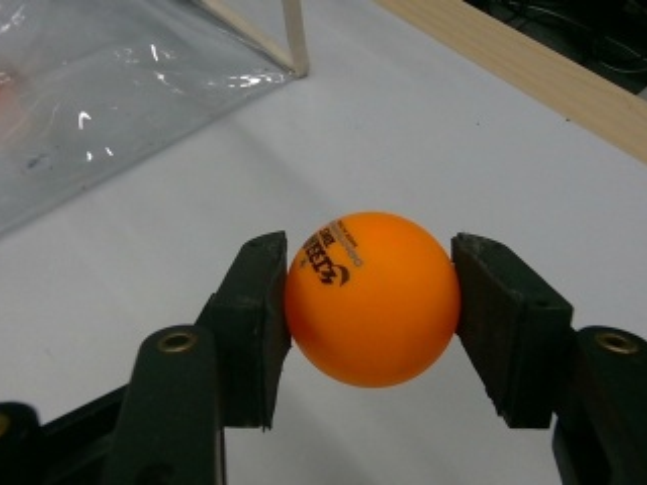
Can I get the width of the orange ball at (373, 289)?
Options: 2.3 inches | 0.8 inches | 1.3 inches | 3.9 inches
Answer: 1.3 inches
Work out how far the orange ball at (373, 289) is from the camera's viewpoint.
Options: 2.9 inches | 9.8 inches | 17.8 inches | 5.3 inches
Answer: 2.9 inches
